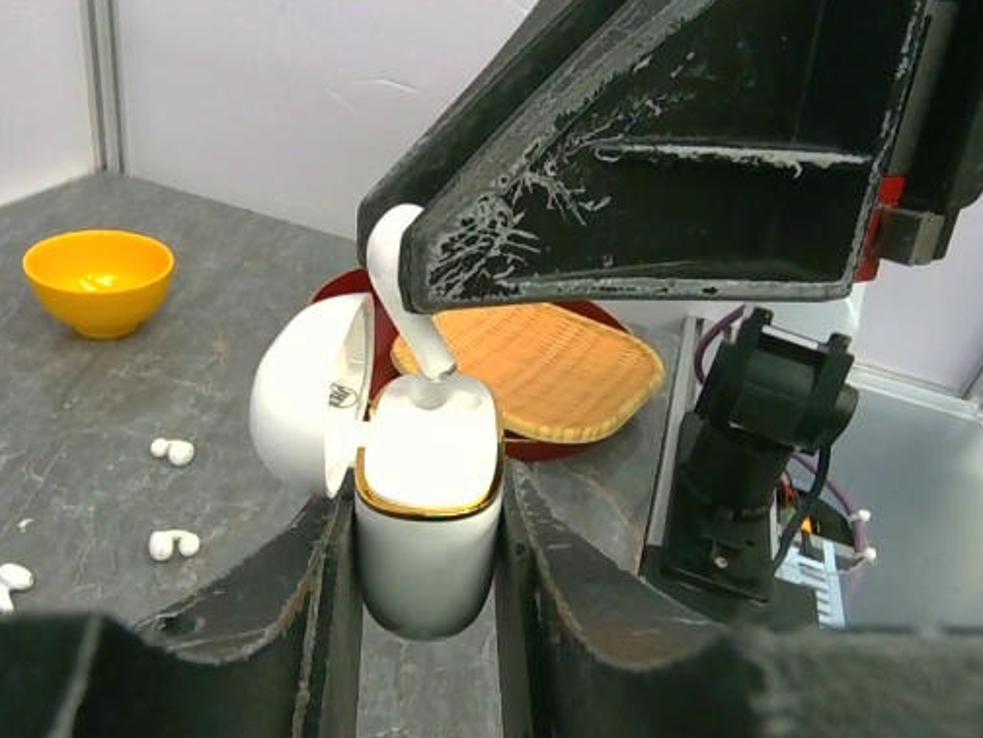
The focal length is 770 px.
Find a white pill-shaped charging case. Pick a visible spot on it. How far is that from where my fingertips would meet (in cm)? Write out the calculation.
Where the fingertips would meet: at (433, 479), depth: about 14.9 cm
White pill-shaped charging case: at (424, 457), depth: about 11.4 cm
Ahead = object depth - fingertip depth = 11.4 - 14.9 = -3.5 cm
Right of the fingertips: about -0.1 cm
Down from the fingertips: about -0.8 cm
Straight-line distance = sqrt(ahead^2 + right^2 + down^2) = sqrt((-3.5)^2 + (-0.1)^2 + (-0.8)^2) = 3.6 cm
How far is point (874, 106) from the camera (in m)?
0.124
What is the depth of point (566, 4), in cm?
13.3
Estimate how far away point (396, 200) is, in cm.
13.1
